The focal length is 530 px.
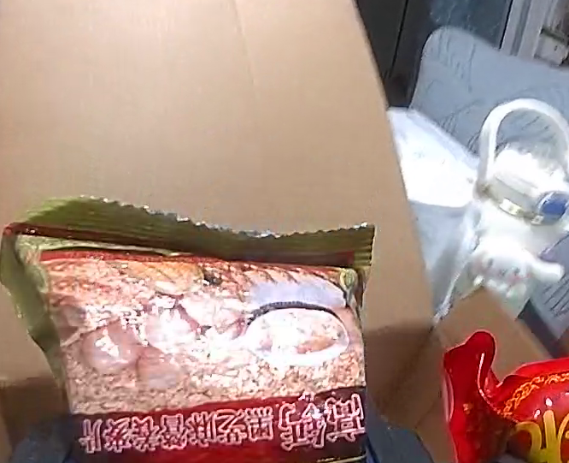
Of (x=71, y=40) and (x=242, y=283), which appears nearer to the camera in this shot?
(x=242, y=283)

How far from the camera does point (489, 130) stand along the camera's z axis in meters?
0.401

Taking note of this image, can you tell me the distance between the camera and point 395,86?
291.3 cm

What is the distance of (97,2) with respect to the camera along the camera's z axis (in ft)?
0.858

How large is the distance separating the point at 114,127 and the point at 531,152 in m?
0.329

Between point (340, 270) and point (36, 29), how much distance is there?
0.228 m

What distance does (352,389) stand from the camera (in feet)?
0.290

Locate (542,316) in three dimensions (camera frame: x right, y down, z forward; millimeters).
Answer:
(296, 93, 543)

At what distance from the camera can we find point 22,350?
0.201m

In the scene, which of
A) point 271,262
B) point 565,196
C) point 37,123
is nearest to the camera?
point 271,262

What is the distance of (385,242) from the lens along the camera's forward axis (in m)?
0.286

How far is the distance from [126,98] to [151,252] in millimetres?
178

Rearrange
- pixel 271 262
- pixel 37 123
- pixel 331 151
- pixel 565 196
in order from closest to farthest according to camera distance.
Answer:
pixel 271 262 < pixel 37 123 < pixel 331 151 < pixel 565 196

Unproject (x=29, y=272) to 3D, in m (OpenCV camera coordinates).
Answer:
(-0.048, 0.008, 0.090)

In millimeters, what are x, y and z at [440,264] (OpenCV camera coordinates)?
(118, 25, 385)

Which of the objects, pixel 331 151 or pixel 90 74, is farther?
pixel 331 151

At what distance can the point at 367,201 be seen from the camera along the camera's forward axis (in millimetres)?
288

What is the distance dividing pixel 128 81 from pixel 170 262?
18.9 cm

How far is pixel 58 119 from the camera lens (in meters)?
0.234

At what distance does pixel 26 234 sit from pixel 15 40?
7.69 inches

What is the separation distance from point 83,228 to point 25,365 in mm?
139

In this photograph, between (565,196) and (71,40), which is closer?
(71,40)

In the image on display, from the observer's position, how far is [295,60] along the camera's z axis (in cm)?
29.7
